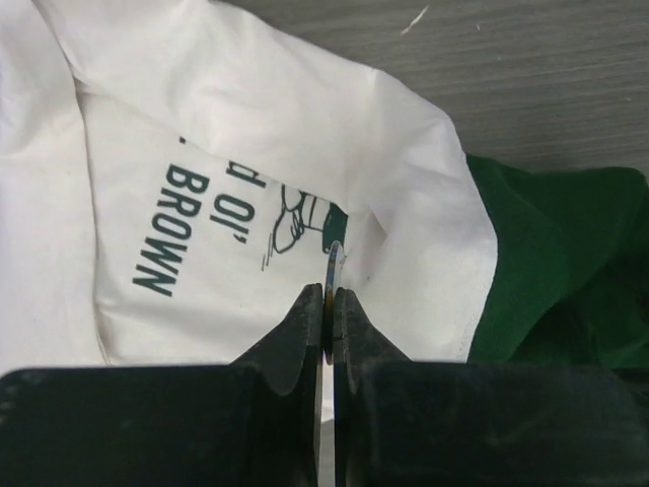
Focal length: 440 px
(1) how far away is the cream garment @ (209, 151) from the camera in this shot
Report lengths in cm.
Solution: 29.9 cm
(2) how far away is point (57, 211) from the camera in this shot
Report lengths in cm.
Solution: 31.4 cm
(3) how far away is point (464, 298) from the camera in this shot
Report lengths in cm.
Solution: 19.1 cm
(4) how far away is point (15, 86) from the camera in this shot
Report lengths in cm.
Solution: 27.6 cm
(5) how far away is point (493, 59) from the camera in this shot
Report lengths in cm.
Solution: 28.5 cm
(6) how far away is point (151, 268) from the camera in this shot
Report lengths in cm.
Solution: 30.9 cm
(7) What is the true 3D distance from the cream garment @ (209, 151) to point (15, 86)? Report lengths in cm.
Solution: 12.3 cm
